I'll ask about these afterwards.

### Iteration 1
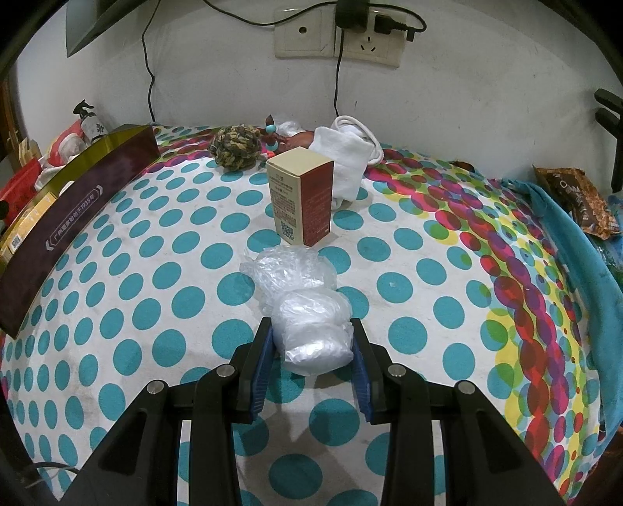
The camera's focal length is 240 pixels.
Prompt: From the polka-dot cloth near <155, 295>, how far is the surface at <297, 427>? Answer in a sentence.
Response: Going straight from the polka-dot cloth near <155, 295> to the surface at <297, 427> covers 122mm.

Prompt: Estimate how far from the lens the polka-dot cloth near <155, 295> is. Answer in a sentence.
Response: The polka-dot cloth near <155, 295> appears at a camera distance of 138mm.


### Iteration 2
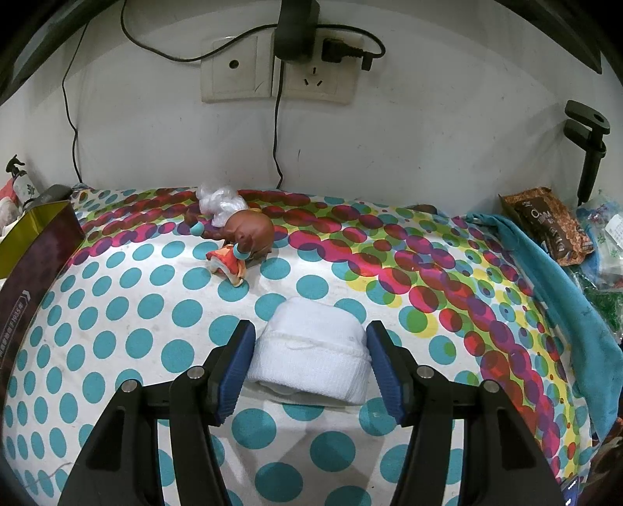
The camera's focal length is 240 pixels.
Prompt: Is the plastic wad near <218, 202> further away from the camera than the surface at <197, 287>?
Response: Yes.

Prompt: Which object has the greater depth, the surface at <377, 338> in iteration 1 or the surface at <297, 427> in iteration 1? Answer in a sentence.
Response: Of the surface at <377, 338> in iteration 1 and the surface at <297, 427> in iteration 1, the one sitting further away is the surface at <377, 338> in iteration 1.

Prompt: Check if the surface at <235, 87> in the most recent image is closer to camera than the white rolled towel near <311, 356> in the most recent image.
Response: No.

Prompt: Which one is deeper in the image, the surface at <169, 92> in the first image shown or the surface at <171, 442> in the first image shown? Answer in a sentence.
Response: Of the surface at <171, 442> in the first image shown and the surface at <169, 92> in the first image shown, the one farther from the camera is the surface at <169, 92> in the first image shown.

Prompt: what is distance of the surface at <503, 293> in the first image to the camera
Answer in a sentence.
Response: The surface at <503, 293> in the first image is at a depth of 142mm.

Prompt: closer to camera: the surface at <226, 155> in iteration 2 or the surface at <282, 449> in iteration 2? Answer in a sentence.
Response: Between the surface at <226, 155> in iteration 2 and the surface at <282, 449> in iteration 2, the one closer to the camera is the surface at <282, 449> in iteration 2.

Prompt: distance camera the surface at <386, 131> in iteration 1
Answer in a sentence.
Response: Along the camera's viewing axis, the surface at <386, 131> in iteration 1 is 284mm out.

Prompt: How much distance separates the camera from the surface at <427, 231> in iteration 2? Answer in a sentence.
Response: The distance between the camera and the surface at <427, 231> in iteration 2 comes out to 250mm.

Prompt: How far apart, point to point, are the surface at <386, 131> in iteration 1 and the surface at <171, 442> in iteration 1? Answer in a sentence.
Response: The actual distance between the surface at <386, 131> in iteration 1 and the surface at <171, 442> in iteration 1 is close to 366mm.

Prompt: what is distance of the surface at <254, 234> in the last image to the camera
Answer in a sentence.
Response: From the lens, the surface at <254, 234> in the last image is about 172mm away.

